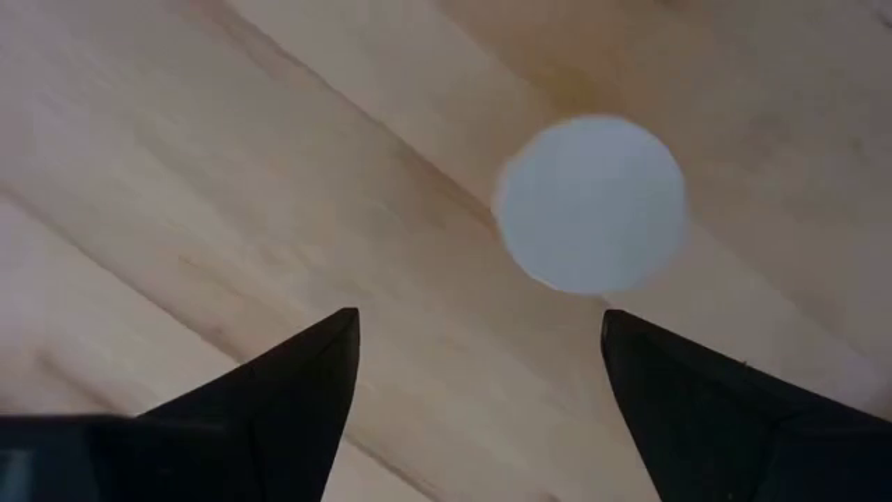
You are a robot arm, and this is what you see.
With depth held fixed, what translation aligns the gripper with the round white cap near (x=590, y=205)?

Right: 0.025m, then up: 0.028m

How far past the fingertips, in the pointing direction, is the round white cap near (x=590, y=205)?

0.015m

